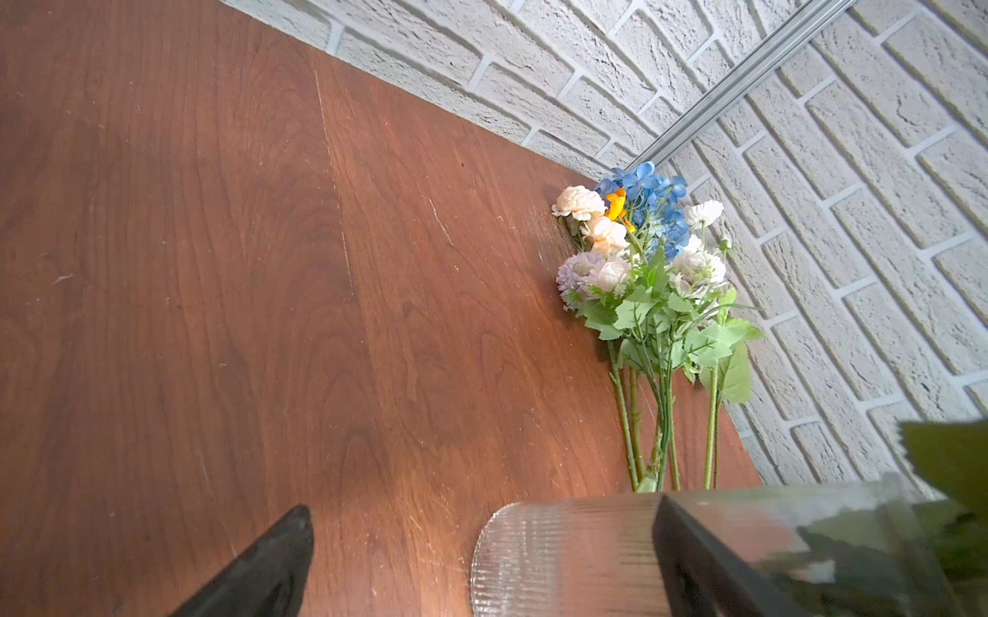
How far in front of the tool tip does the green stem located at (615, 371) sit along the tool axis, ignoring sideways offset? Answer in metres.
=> 0.277 metres
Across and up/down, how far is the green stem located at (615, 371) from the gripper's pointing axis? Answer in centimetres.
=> 15.3 centimetres right and 14.9 centimetres down
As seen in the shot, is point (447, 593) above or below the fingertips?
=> below
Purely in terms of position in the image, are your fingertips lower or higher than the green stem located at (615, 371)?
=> lower
